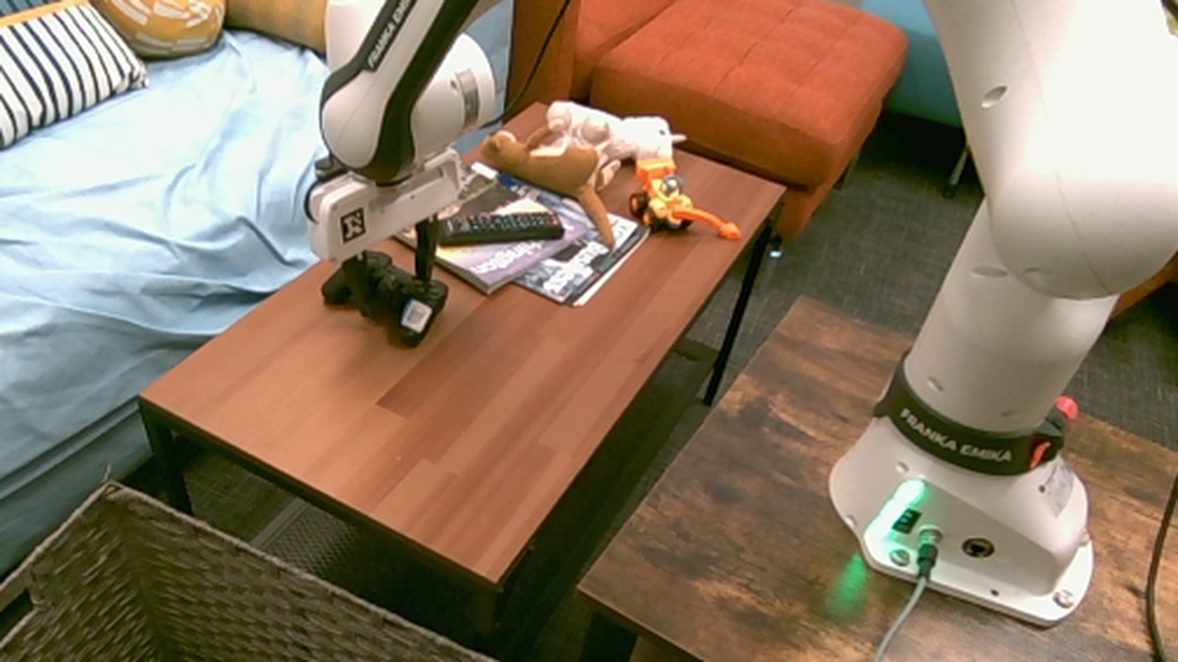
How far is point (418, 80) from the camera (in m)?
0.741
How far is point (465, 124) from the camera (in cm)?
85.5
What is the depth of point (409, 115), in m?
0.771
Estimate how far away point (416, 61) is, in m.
0.730
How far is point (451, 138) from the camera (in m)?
0.850
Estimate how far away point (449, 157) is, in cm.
101.2
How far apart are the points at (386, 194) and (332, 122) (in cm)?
18.7
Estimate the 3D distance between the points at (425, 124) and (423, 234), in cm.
26.5
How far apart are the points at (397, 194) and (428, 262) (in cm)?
11.0
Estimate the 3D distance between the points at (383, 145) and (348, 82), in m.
0.058
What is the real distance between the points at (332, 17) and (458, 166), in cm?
22.5
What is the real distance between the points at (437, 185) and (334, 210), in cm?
14.4
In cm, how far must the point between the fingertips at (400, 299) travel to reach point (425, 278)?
4.2
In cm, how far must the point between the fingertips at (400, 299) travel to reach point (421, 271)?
4.4
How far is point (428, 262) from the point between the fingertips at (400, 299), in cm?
5.6
